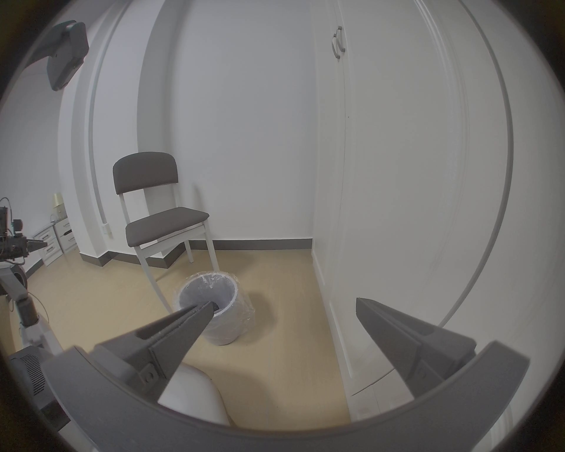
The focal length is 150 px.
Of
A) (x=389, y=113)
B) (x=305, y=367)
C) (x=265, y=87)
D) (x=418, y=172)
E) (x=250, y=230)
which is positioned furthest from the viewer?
(x=250, y=230)

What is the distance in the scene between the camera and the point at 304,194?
105.0cm

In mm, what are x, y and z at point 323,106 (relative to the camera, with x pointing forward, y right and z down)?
(541, 177, -517)

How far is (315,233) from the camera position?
858 millimetres

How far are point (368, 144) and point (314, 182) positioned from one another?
74.9cm

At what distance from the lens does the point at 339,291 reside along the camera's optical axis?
1.560ft

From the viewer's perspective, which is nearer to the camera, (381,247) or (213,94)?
(381,247)

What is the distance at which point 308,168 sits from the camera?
3.215 ft

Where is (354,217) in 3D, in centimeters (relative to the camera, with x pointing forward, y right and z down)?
(37.3, 18.6, -2.5)

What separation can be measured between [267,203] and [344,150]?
736mm

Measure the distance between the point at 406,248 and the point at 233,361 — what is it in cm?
66.4

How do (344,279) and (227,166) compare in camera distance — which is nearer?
(344,279)

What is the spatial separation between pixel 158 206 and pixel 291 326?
1.117m

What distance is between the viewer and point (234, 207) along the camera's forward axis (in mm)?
1083

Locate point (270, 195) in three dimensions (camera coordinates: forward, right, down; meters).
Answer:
(1.052, -0.081, -0.219)

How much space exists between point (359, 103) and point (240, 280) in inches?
38.46

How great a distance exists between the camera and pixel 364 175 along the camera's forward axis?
12.20 inches

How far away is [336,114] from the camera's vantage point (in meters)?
0.418

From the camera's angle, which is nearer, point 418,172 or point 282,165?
point 418,172

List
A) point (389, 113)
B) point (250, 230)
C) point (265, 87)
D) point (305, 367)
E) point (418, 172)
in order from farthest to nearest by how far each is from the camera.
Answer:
point (250, 230), point (265, 87), point (305, 367), point (389, 113), point (418, 172)

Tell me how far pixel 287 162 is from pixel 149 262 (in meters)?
1.280

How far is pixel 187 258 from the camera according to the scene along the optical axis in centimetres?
108.5

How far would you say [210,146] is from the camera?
2.981 feet
